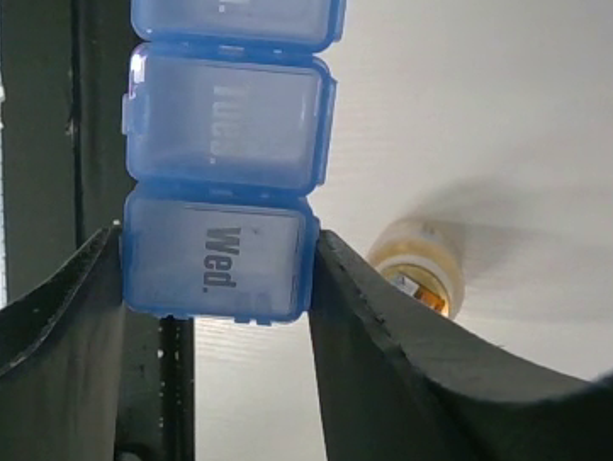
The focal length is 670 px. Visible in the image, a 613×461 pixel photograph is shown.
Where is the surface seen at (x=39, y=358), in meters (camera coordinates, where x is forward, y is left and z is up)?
(0.077, 0.032, -0.015)

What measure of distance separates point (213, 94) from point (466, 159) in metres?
0.28

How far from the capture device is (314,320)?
140 millimetres

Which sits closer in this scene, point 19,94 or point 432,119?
point 432,119

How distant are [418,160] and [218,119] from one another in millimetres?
270

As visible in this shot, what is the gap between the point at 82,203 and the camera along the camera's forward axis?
435mm

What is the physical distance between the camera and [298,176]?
0.14m

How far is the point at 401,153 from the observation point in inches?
15.39

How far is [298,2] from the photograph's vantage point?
126 millimetres

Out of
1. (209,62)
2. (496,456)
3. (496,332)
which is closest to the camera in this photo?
(496,456)

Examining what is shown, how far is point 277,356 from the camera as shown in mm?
424

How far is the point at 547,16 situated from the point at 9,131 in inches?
13.67

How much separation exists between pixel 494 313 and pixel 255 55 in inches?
11.71

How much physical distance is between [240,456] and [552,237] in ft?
0.77

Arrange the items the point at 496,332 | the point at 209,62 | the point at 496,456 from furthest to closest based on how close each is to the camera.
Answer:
the point at 496,332
the point at 209,62
the point at 496,456

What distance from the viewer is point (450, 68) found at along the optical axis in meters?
0.38

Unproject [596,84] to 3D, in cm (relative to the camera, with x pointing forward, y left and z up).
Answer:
(36.6, -15.3, 7.8)

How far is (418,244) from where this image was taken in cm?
33.1

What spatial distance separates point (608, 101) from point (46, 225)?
0.35 meters

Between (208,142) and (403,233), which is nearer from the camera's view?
(208,142)

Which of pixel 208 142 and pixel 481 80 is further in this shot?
pixel 481 80

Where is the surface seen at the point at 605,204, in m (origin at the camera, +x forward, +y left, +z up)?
(0.374, -0.158, 0.015)

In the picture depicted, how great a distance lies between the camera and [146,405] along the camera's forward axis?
17.58 inches
